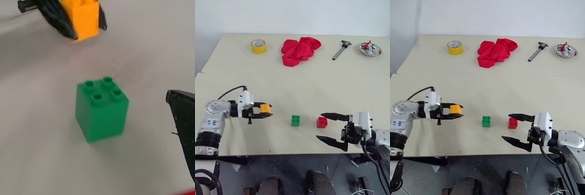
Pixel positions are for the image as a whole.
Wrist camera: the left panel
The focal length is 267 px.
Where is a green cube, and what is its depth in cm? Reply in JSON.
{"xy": [102, 108], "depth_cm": 19.0}
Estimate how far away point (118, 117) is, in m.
0.20
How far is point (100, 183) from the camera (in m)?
0.18
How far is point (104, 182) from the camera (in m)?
0.18
